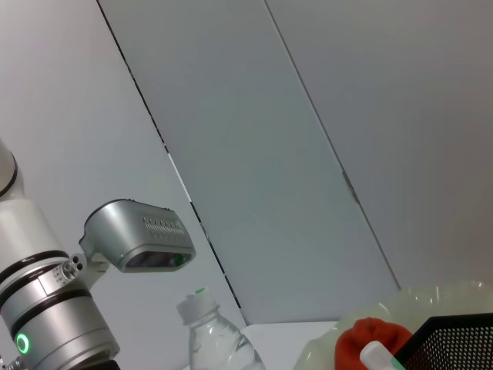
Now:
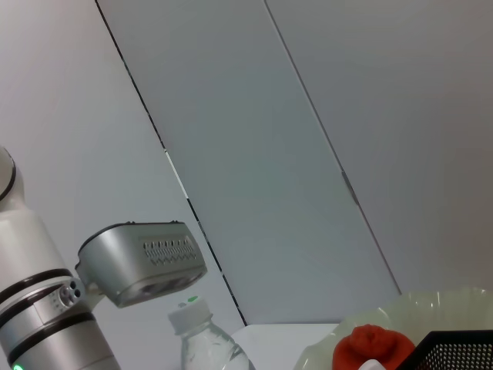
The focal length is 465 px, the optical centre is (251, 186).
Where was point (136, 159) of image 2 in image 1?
[139, 161]
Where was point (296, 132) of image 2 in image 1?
[297, 132]
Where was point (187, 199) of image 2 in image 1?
[190, 202]
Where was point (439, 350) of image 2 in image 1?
[438, 335]
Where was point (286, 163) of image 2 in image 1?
[287, 164]
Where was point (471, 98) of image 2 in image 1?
[468, 97]
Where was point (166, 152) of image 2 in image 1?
[168, 155]
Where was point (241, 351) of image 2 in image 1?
[247, 342]
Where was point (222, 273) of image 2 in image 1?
[224, 274]
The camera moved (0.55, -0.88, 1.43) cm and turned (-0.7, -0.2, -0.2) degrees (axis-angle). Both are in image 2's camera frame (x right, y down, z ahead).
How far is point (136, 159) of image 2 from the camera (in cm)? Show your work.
Match in image 1: (139, 161)
Lens distortion: small
Corrected for the turn = (139, 161) rotated by (0.7, 0.2, 0.2) degrees = (141, 155)
Disparity in x = 141 - 136 = 5 px, too small to triangulate
Estimated depth ≈ 89.4 cm
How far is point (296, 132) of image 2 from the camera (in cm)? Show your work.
Match in image 1: (297, 132)
Lens distortion: small
Corrected for the turn = (297, 132) rotated by (0.7, 0.2, 0.2) degrees = (299, 126)
Disparity in y = 126 - 132 = -6 px, too small to triangulate
Estimated depth ≈ 64.5 cm
